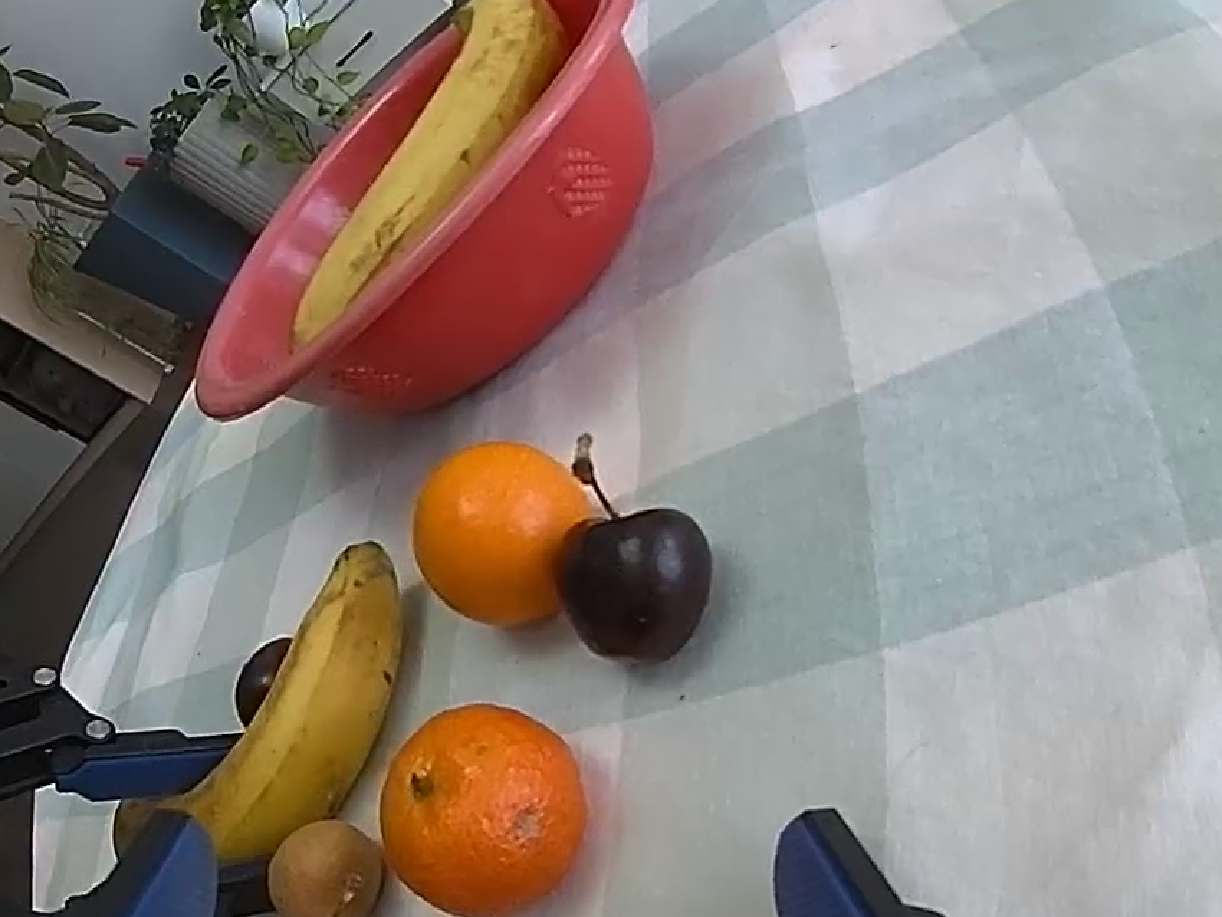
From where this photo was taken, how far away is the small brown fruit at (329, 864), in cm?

roughly 18.3 centimeters

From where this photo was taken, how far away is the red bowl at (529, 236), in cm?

roughly 20.4 centimeters

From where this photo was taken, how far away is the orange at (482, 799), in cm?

roughly 14.5 centimeters

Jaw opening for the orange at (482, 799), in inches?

roughly 1.4 inches

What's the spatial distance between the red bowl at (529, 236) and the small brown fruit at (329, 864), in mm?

roughly 154 millimeters

